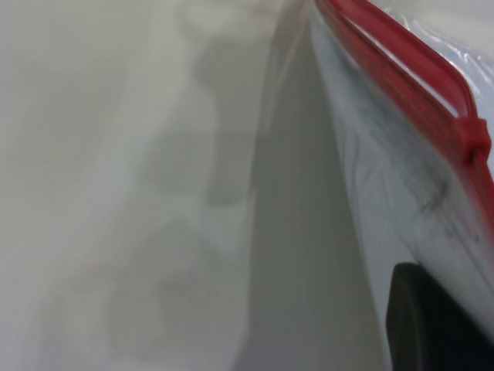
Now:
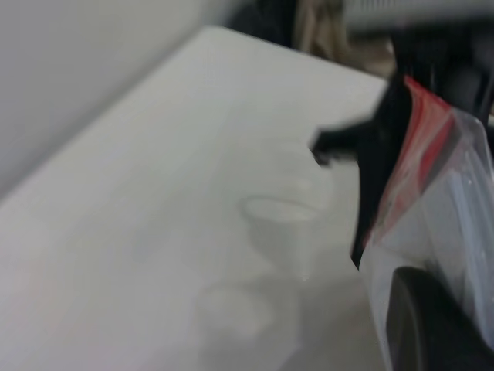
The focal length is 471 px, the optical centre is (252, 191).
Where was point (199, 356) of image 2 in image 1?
[136, 157]
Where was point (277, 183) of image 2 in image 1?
out of view
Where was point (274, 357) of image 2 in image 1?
[226, 153]
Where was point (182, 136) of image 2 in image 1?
out of view
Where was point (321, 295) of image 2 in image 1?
[282, 81]
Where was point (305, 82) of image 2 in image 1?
out of view
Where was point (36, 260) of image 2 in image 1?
out of view
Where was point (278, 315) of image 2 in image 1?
[230, 107]
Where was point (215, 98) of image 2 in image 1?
out of view
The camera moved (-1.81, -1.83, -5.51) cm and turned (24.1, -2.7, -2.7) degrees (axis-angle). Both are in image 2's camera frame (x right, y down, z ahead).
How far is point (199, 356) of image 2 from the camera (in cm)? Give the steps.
Match in image 1: (136, 157)
Lens distortion: small
Corrected for the turn = (136, 157) rotated by (-24.1, 2.7, 2.7) degrees = (150, 356)
Disparity in x = 150 - 199 = -49 px
Pixels from centre = 150 - 252 = -102 px
Depth = (focal length * move right - pixels from centre * move ahead) / disparity = (471 * (-1.81) - (-102) * (-5.51)) / (-49) = (-852.51 - 562.02) / (-49) = -1414.53 / (-49) = 28.9 cm
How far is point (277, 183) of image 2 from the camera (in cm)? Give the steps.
Match in image 1: out of view, so can't triangulate
Depth by eye ~ 44.8 cm
